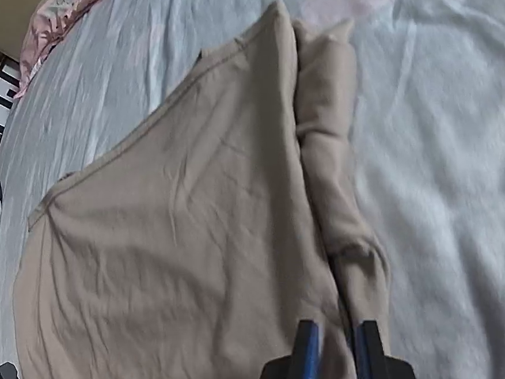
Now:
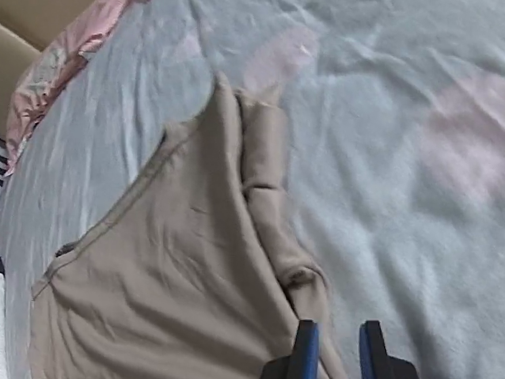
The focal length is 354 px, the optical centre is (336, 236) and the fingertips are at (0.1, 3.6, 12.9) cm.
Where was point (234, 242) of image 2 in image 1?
[275, 192]
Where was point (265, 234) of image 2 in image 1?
[320, 190]
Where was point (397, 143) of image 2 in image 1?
[491, 112]
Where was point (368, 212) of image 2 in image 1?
[452, 186]
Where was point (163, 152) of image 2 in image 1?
[191, 78]
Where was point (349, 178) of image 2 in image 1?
[432, 141]
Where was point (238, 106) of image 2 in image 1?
[295, 38]
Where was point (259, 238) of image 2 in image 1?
[310, 193]
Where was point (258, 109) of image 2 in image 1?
[325, 43]
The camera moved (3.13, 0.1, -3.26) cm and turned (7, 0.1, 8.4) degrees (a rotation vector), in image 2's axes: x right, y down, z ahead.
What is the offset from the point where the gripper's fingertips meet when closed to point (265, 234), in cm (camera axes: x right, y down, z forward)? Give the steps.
Match in image 1: (320, 190)
Lens distortion: small
Corrected for the turn = (320, 190) rotated by (-7, -0.1, -8.4) degrees = (316, 236)
Shift in x = 316 - 265 = 51 px
Pixels from centre = 316 - 336 = -20 px
Depth = (focal length · move right - pixels from centre · move ahead) / shift = (354 · 3.13 - (-20) · (-3.26)) / 51 = (1108.02 - 65.2) / 51 = 1042.82 / 51 = 20.4 cm
Right of the camera = (x - centre x) · depth / focal length = (265 - 336) · 20.4 / 354 = -4.1 cm
Down from the camera = (y - centre y) · depth / focal length = (234 - 236) · 20.4 / 354 = -0.1 cm
Offset = (right, down, depth) - fingertips = (-4.1, -0.1, 20.4) - (0.1, 3.6, 12.9) = (-4.2, -3.7, 7.5) cm
Between the fingers? no
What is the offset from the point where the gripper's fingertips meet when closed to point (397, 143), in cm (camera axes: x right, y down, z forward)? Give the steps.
Match in image 1: (491, 112)
Lens distortion: too large to triangulate
Depth by eye ≈ 18.6 cm
Right of the camera ≈ 3.3 cm
Down from the camera ≈ -5.1 cm
Offset = (right, down, depth) - fingertips = (3.3, -5.1, 18.6) - (0.1, 3.6, 12.9) = (3.2, -8.7, 5.7) cm
Between the fingers? no
